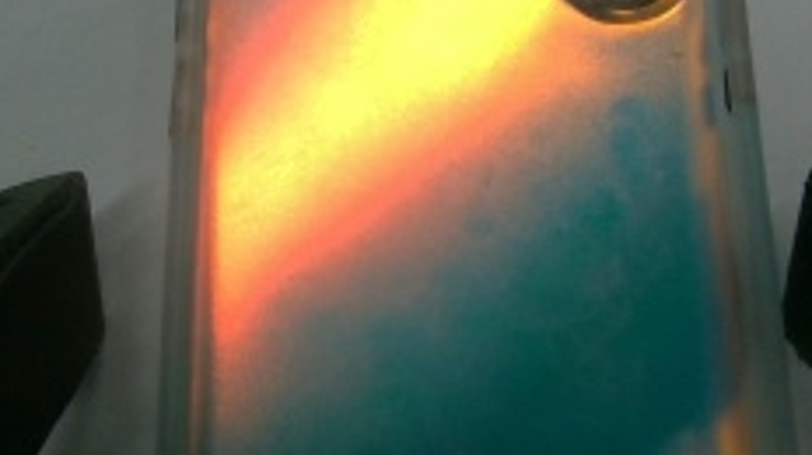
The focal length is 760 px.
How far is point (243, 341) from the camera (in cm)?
10.8
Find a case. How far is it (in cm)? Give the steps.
Location: (460, 222)
Edge pixels: (173, 164), (761, 164)
Apparent size = 761 − 173 = 588 px
Real size ≈ 8.8 cm
Depth = focal length × real size ÷ apparent size = 760 × 8.8 ÷ 588 = 11.4 cm
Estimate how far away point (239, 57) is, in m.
0.115
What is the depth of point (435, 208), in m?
0.112
